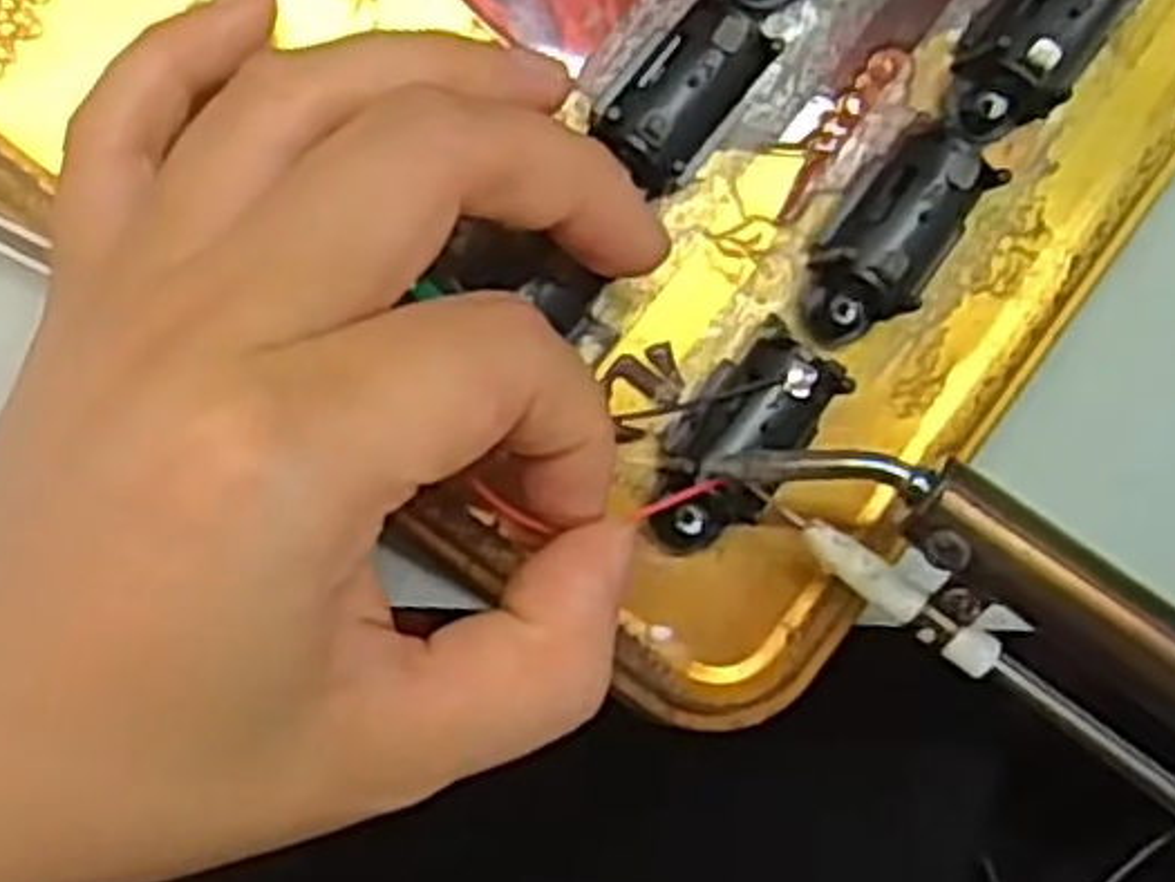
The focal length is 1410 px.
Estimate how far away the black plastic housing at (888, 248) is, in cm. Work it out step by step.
Edges: (962, 136), (819, 347)
Physical size ≈ 3.8 cm
Apparent size = √((962 - 819)² + (347 - 136)²) = 255 px
Depth = focal length × physical size / apparent size = 1410 × 3.8 / 255 = 21.0 cm
